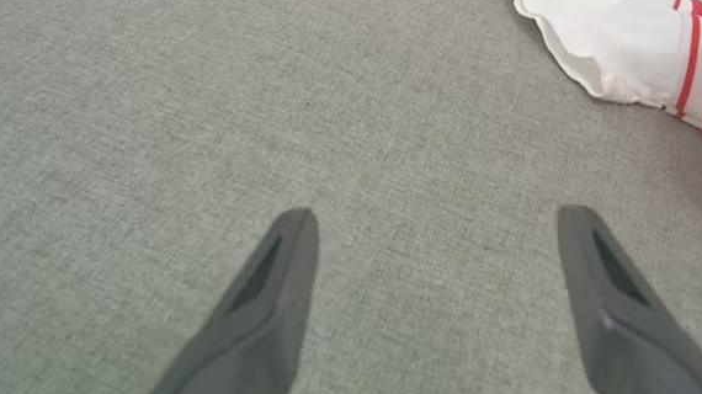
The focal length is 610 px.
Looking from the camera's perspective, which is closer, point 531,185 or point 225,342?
point 225,342

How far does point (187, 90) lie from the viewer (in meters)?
0.236

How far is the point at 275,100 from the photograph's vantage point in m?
0.238

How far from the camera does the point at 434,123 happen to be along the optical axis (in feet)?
0.786

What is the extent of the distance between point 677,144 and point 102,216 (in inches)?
9.00

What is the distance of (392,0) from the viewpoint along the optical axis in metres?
0.296

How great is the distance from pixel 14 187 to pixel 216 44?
3.62 inches

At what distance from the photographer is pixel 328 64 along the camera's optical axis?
255 mm

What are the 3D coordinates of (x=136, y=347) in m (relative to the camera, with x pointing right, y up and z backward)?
(-0.056, -0.039, -0.176)

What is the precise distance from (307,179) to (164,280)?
5.5 centimetres

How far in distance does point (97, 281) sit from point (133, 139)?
0.054 m

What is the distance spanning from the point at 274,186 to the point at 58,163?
68 millimetres

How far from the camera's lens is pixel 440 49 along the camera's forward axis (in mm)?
272

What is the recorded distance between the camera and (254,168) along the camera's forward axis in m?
0.215

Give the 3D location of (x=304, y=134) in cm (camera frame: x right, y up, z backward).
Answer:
(-1.7, 2.3, -22.7)

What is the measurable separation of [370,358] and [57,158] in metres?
0.120

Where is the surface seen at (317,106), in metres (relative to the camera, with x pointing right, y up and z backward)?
(-0.013, 0.035, -0.237)

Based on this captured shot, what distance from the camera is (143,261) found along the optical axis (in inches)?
7.53

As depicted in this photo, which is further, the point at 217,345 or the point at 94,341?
the point at 94,341

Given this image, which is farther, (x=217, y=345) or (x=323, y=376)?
(x=323, y=376)

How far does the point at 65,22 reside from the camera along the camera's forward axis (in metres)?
0.254
